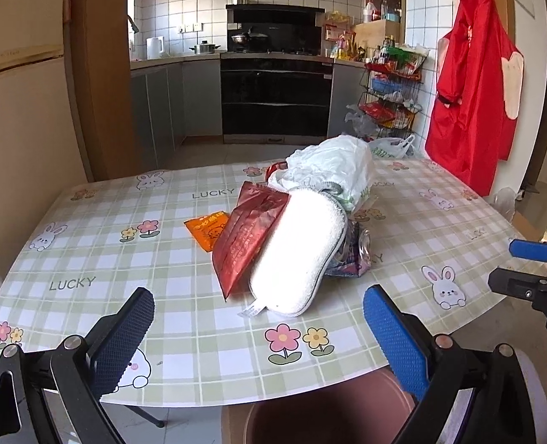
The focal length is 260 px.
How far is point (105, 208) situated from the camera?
0.491 meters

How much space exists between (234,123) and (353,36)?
4.890ft

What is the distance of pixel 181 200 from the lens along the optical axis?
52.7 cm

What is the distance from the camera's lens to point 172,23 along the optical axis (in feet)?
6.207

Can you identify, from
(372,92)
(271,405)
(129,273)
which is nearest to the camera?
(129,273)

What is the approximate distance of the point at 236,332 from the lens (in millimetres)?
293

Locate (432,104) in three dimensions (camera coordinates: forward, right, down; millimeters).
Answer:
(1278, 1009, -721)

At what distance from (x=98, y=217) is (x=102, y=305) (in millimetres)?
247

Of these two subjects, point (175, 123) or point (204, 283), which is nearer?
point (204, 283)

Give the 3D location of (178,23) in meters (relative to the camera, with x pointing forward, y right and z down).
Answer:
(1.900, -0.921, -1.993)

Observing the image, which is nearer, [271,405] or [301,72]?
[271,405]

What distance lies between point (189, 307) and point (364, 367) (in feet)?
0.766

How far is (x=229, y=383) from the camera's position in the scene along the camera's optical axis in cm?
23.8

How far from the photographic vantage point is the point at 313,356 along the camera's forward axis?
27.0cm

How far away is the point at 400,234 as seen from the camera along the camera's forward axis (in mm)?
463

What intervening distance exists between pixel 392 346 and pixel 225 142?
89.45 inches

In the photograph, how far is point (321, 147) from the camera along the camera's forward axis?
361 millimetres

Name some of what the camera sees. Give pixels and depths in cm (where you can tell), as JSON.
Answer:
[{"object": "black stove", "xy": [275, 101], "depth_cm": 200.0}, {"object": "red apron", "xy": [473, 76]}, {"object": "table", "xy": [99, 236], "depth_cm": 41.3}]
